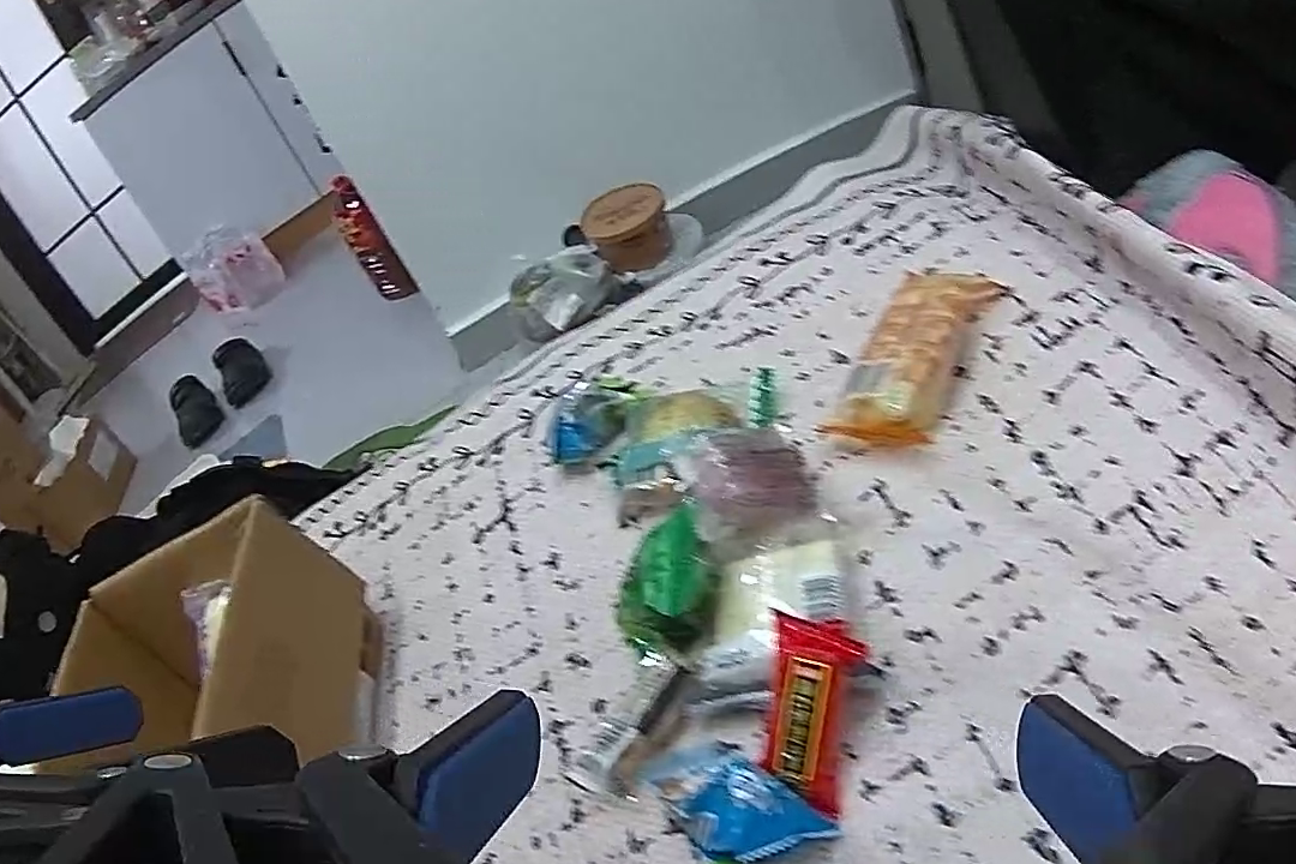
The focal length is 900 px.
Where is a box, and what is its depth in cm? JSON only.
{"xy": [269, 621], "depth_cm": 32.6}
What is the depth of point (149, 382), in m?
2.119
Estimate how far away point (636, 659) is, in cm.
34.6
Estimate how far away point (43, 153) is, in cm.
208.0
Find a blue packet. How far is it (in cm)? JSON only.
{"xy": [743, 807], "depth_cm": 26.2}
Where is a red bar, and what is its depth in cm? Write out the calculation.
Pixel: (809, 700)
Endpoints: (796, 790), (822, 622)
Size in pixels = sqrt((822 - 796)^2 + (790 - 622)^2) = 170 px
Real size ≈ 5.5 cm
Distance = focal length * real size / size in pixels = 900 * 5.5 / 170 = 29.1 cm
